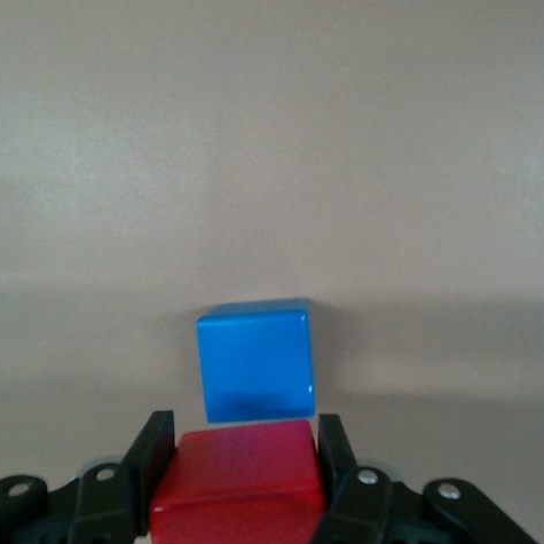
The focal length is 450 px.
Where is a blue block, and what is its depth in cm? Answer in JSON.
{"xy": [254, 343], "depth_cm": 19.8}
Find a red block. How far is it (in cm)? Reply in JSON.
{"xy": [238, 487], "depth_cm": 12.6}
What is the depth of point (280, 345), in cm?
19.8
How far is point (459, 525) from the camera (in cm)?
9.6
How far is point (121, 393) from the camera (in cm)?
25.4
